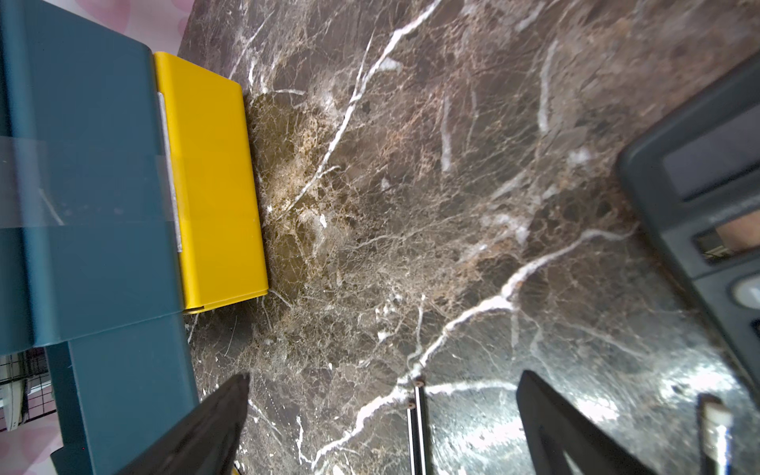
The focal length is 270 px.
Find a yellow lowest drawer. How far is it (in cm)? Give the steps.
Location: (220, 249)
Opposite edges: (198, 66), (227, 304)
Size in pixels = sqrt((227 - 198)^2 + (304 - 66)^2) = 240 px
True size ≈ 20.4 cm
Depth = focal length * true size / size in pixels = 270 * 20.4 / 240 = 22.9 cm
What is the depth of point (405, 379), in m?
0.193
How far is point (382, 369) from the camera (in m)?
0.204
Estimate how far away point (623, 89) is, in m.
0.120
